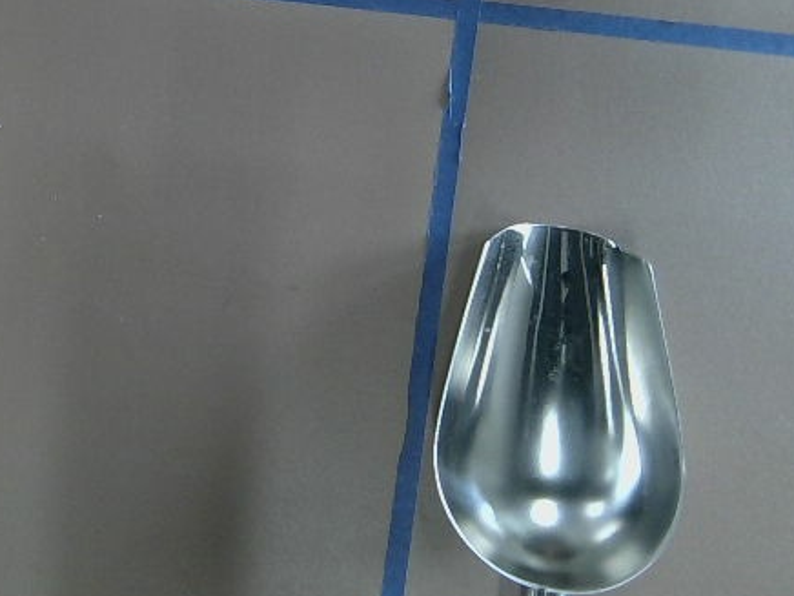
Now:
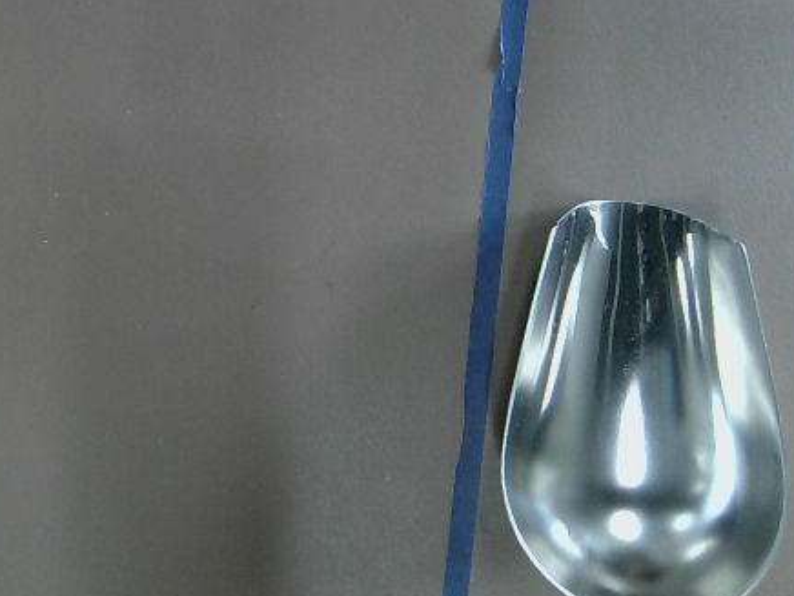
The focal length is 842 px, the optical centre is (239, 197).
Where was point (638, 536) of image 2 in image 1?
[555, 522]
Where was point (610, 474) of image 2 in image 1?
[533, 466]
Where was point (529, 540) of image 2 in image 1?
[459, 520]
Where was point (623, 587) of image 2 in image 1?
[541, 565]
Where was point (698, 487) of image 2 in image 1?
[607, 478]
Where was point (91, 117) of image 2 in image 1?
[91, 131]
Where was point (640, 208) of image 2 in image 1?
[564, 232]
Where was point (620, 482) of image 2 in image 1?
[541, 473]
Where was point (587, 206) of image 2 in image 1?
[518, 228]
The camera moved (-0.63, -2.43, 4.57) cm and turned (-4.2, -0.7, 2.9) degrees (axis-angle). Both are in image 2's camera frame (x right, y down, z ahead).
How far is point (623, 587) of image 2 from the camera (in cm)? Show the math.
Match in image 1: (541, 565)
Lens distortion: small
Without the rotation = (541, 565) rotated by (4.2, 0.7, -2.9) degrees = (560, 480)
Disparity in y = 480 - 587 = -107 px
Pixels from centre = 480 - 197 = 283 px
Depth = (focal length · move down - pixels from centre · move ahead) / disparity = (842 · (-2.43) - 283 · 4.57) / (-107) = (-2046.06 - 1293.31) / (-107) = -3339.37 / (-107) = 31.2 cm
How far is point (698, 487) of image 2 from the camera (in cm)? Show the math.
Match in image 1: (607, 478)
Lens distortion: small
Without the rotation = (607, 478) rotated by (4.2, 0.7, -2.9) degrees = (624, 394)
Disparity in y = 394 - 487 = -93 px
Pixels from centre = 394 - 197 = 197 px
Depth = (focal length · move down - pixels from centre · move ahead) / disparity = (842 · (-2.43) - 197 · 4.57) / (-93) = (-2046.06 - 900.29) / (-93) = -2946.35 / (-93) = 31.7 cm
